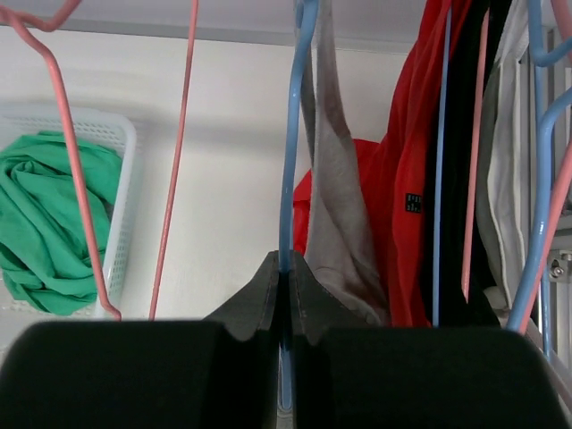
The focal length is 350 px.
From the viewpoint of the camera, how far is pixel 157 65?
591 mm

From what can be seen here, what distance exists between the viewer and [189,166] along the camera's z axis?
1.833 ft

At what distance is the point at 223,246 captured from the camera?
53.4 centimetres

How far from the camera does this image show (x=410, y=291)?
0.817 feet

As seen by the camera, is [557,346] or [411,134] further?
[557,346]

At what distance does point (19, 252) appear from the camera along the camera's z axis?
0.470m

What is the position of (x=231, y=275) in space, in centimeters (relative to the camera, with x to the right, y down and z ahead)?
(-8.5, 8.6, 52.7)

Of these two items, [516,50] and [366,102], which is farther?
[366,102]

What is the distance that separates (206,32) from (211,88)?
10.7 cm

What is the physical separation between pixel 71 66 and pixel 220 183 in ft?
1.154

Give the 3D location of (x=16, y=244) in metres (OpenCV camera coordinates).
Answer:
(-0.370, 0.035, 0.472)

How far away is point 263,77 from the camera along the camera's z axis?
57.1 cm

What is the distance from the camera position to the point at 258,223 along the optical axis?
535 mm

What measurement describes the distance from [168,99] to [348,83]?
0.297 meters

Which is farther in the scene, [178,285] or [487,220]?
[178,285]

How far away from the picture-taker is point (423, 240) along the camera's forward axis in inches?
10.67

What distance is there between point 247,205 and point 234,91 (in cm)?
19.2
